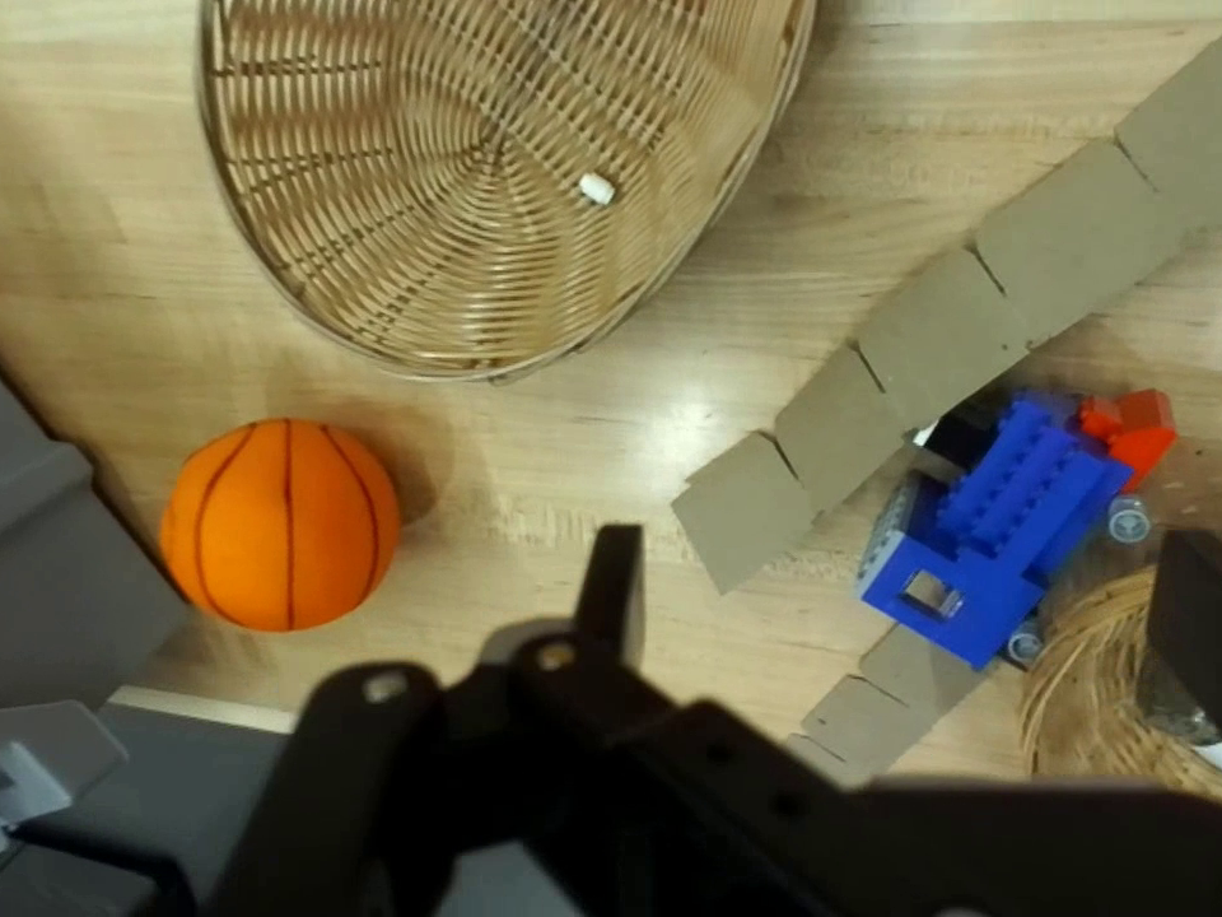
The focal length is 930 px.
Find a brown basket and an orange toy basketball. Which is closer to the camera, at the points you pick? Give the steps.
Brown basket: pixel (1083, 624), depth ≈ 28.4 cm
Orange toy basketball: pixel (283, 526), depth ≈ 35.4 cm
Comparison: 28.4 < 35.4
Closer: brown basket
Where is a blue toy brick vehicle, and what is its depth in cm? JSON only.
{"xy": [994, 535], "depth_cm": 31.0}
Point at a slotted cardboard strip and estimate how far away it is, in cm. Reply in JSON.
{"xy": [943, 333], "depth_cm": 30.8}
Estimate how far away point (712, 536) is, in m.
0.37
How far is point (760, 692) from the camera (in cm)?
42.8
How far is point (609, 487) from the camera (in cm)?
39.5
